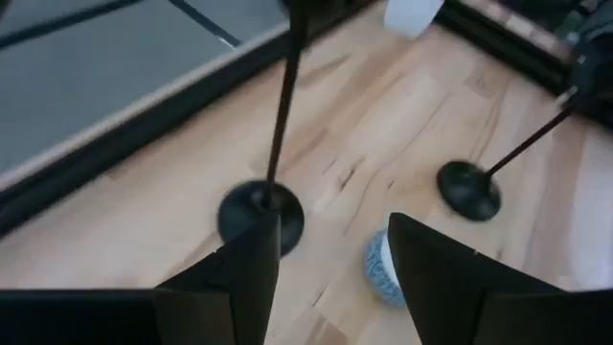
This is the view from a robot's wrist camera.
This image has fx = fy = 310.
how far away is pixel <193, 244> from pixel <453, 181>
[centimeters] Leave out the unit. 25.3
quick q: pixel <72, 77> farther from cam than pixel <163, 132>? Yep.
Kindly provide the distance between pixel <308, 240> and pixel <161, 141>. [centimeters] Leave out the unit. 16.6
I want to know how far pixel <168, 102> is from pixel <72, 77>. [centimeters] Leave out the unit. 140.5
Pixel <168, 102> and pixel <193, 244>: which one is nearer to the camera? pixel <193, 244>
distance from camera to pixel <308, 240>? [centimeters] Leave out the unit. 27.4
